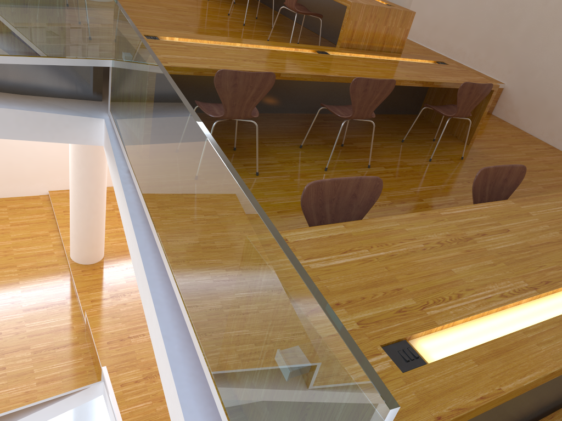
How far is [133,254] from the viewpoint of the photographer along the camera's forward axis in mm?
2788

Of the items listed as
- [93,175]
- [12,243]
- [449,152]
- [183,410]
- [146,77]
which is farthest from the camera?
[12,243]

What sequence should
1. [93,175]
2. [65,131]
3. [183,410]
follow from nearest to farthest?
[183,410]
[65,131]
[93,175]

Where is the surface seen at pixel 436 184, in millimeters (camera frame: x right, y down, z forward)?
(1189, -200, 3732)

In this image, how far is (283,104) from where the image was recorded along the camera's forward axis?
426 centimetres

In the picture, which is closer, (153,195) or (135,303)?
(153,195)

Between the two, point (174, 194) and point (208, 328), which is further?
point (174, 194)

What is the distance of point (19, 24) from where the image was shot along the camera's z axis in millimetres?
2967

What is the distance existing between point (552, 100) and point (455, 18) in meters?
1.71

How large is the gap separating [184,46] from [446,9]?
4.40 metres

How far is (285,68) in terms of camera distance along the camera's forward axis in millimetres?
3318

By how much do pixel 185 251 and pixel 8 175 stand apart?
249 inches

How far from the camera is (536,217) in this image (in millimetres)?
2155

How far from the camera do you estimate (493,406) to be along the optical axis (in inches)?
48.1

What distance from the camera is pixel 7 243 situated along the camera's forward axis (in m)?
6.52

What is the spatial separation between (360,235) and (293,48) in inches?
101

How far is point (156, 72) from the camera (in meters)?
2.29

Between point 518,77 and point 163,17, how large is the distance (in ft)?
13.0

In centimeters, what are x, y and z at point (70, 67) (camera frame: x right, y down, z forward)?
(-151, -103, 350)

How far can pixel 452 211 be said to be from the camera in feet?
6.62

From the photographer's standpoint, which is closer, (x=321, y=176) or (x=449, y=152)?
(x=321, y=176)

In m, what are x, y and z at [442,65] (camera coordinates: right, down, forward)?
(1.52, -1.37, 4.59)

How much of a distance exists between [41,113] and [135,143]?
950mm
